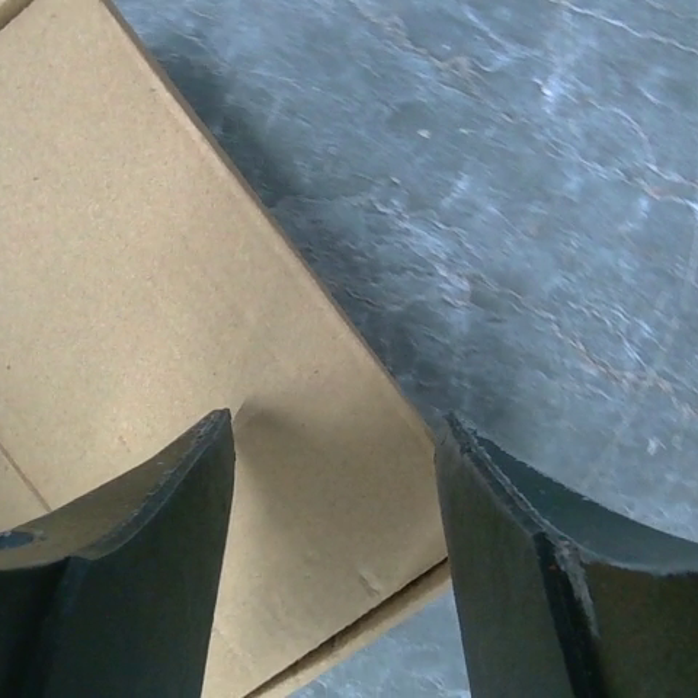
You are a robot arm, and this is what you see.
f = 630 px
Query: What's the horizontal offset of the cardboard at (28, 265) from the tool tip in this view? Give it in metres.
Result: Probably 0.076m to the left.
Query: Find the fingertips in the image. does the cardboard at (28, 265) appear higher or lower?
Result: The cardboard at (28, 265) is higher in the image.
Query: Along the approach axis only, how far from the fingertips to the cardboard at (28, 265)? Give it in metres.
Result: 0.033m from the fingertips.
